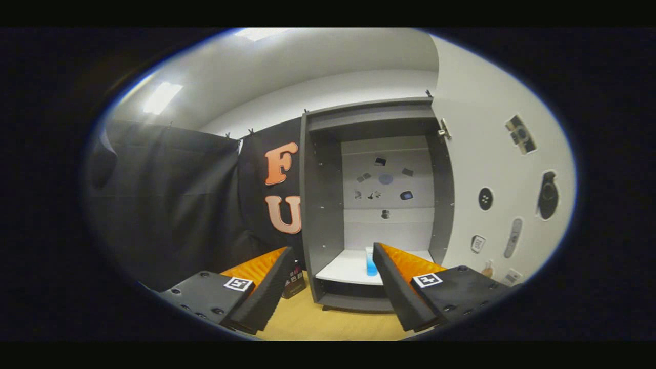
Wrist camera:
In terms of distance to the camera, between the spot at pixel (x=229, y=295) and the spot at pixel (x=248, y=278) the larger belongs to the spot at pixel (x=248, y=278).
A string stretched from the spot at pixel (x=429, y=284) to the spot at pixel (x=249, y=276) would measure 4 inches.
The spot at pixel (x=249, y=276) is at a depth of 3 inches.
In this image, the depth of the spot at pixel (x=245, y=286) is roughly 3 inches.
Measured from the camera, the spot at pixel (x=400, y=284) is 3 inches away.
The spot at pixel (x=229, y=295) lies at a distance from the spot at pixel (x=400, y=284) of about 4 inches.
